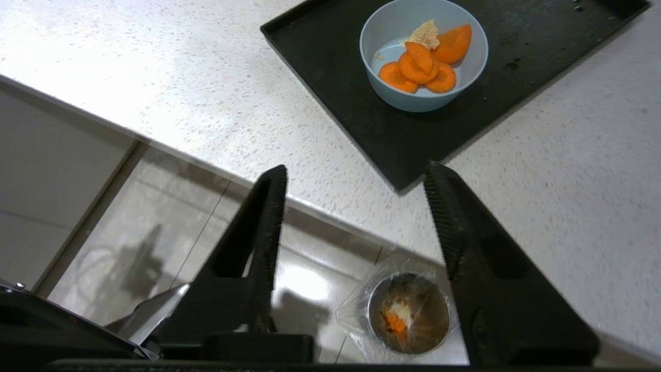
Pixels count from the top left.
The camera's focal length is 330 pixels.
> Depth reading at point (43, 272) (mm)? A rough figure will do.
1075 mm.
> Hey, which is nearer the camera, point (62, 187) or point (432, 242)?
Point (432, 242).
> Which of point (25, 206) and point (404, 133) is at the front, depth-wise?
Point (404, 133).
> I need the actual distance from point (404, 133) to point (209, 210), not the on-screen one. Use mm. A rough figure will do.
1027 mm.
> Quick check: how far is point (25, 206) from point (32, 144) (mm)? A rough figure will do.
187 mm.
